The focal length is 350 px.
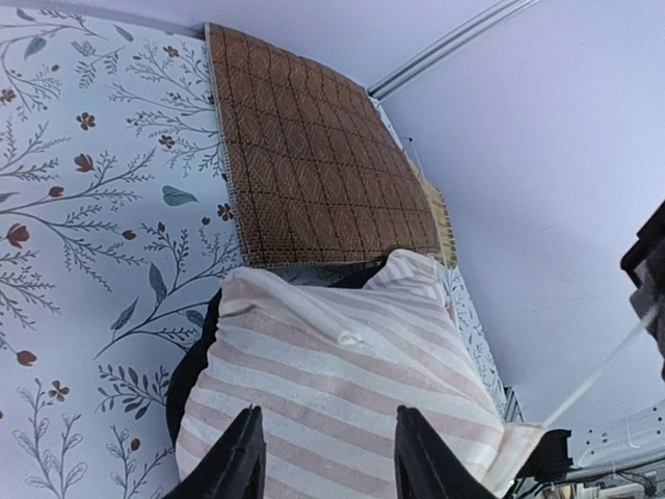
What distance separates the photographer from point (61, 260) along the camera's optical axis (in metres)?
0.177

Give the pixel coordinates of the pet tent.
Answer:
(343, 355)

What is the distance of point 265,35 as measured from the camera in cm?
45.2

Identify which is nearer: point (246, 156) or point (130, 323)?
point (130, 323)

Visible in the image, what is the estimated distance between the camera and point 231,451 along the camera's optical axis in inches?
2.68

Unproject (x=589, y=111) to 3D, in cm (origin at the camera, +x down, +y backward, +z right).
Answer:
(-25.1, -51.2, 49.0)

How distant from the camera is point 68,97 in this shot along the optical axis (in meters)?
0.209

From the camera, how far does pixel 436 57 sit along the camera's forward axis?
25.87 inches

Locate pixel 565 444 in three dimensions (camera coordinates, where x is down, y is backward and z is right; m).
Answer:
(0.307, -0.402, 0.364)

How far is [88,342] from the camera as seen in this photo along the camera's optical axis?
0.569ft

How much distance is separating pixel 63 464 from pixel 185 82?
0.337 metres

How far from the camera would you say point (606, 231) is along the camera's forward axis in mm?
527

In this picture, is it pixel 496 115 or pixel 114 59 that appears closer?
pixel 114 59

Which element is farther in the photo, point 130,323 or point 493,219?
point 493,219

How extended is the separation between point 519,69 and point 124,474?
0.813 meters

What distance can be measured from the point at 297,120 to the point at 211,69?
120 mm

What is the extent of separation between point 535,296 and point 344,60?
0.592m

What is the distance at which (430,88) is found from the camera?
69.4 cm
